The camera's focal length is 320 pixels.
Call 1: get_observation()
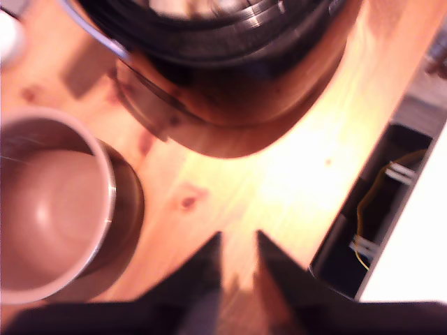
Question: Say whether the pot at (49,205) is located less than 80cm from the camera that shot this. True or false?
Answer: True.

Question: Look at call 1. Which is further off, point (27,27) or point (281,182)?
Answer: point (27,27)

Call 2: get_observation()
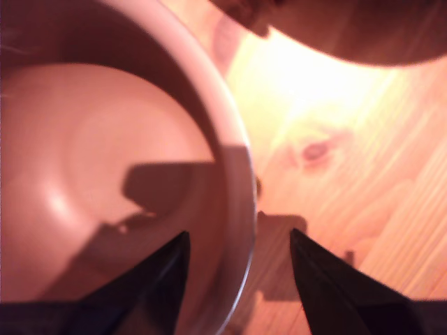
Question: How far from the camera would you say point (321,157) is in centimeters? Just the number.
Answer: 21.7

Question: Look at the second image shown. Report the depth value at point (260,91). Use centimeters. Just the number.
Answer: 21.7

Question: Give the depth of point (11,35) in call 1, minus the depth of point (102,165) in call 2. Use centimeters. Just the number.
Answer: 21.9

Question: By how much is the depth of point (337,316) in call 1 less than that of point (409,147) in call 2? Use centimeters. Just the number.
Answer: 15.6

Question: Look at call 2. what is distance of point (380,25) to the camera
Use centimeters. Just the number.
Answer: 20.3

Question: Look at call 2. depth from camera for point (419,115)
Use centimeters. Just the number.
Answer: 20.7

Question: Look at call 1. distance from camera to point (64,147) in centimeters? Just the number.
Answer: 35.6

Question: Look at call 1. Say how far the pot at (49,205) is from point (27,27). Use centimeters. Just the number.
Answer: 27.1

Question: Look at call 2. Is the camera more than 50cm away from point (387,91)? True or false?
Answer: False.

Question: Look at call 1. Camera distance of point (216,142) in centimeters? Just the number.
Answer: 37.8

